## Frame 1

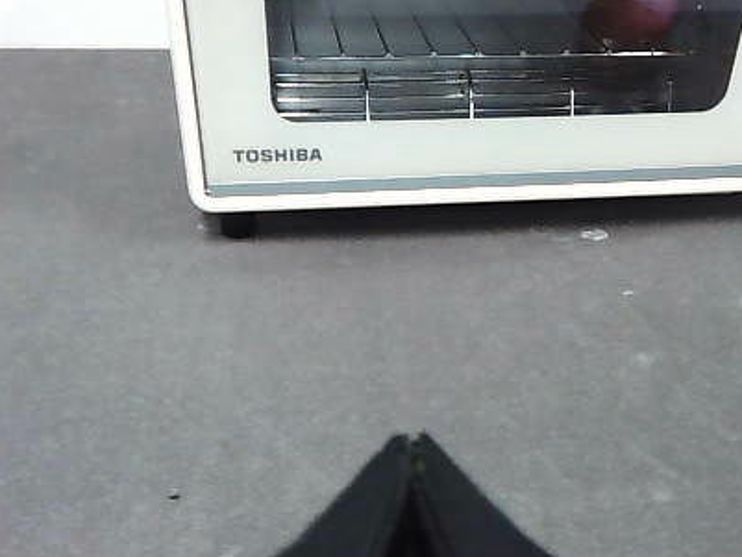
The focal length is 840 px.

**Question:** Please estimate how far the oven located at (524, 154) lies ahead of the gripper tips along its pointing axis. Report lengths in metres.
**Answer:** about 0.311 m

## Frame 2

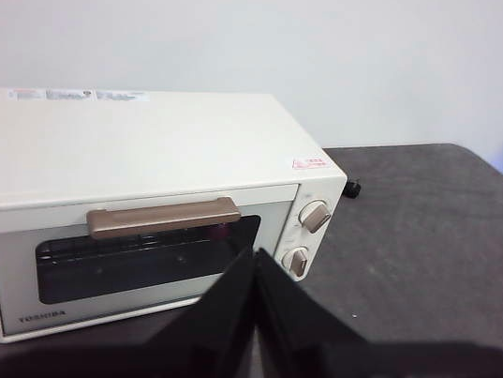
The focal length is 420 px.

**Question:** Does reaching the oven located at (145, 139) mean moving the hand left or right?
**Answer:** left

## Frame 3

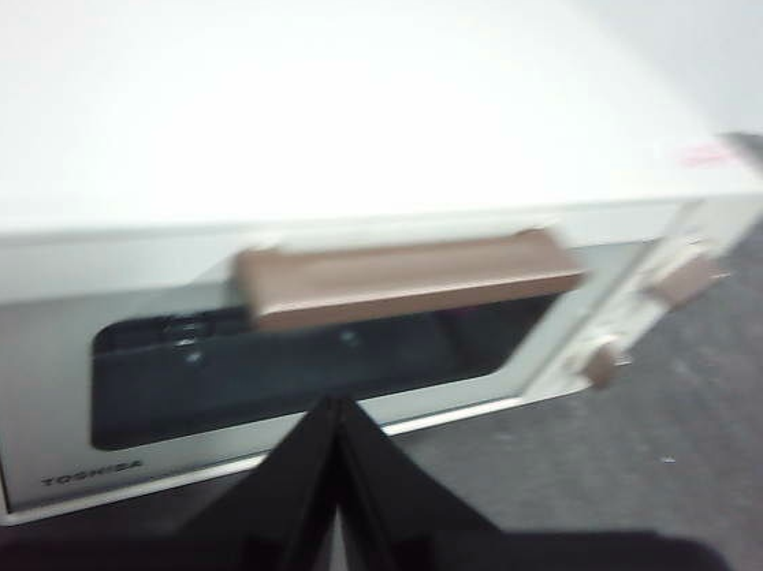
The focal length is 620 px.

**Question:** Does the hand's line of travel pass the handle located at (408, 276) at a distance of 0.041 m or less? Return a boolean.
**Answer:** true

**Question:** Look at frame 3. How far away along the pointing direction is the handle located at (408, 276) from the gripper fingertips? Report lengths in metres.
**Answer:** about 0.091 m

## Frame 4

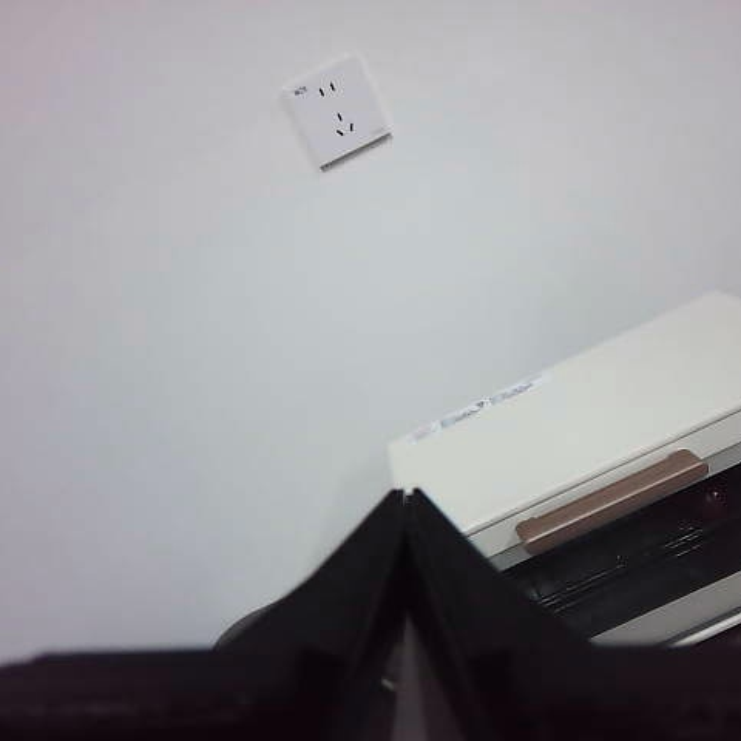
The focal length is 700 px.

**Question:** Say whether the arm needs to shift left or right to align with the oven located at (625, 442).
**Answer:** right

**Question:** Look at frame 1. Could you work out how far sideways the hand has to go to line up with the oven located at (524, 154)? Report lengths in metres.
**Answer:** right by 0.056 m

